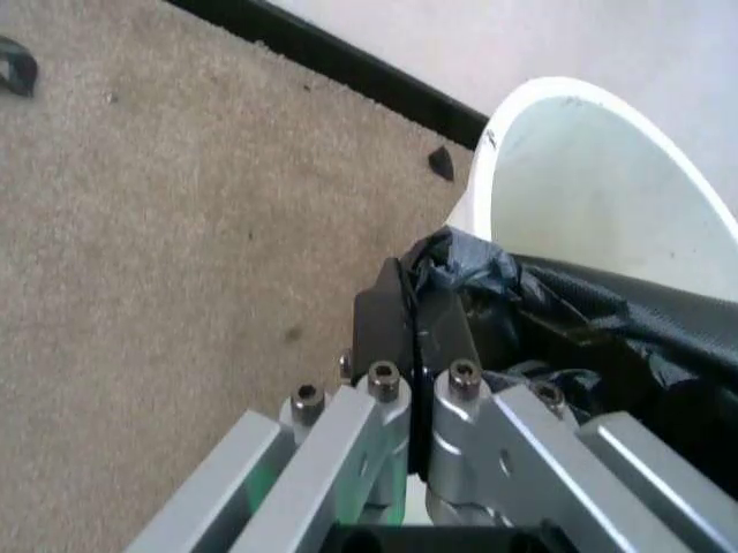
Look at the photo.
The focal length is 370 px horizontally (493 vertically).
distance from the surface at (59, 107) to the surface at (713, 99) is roughly 0.836 m
The distance from the camera to the surface at (458, 464) is 0.090 m.
The surface at (428, 85) lies at roughly 0.559 m from the camera.
